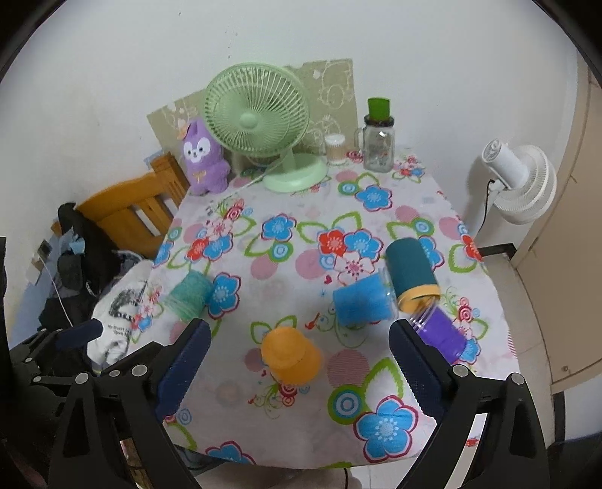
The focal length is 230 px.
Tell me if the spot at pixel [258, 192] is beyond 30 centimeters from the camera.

yes

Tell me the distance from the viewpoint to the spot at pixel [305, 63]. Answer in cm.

roughly 43.0 centimeters

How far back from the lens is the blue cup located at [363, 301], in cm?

roughly 28.6 centimeters

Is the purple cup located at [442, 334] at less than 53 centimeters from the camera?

yes

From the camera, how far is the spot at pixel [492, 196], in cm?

roughly 54.4 centimeters

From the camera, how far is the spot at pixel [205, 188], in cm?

roughly 60.6 centimeters

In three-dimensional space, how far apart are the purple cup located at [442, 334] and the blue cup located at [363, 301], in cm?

roughly 11.3 centimeters

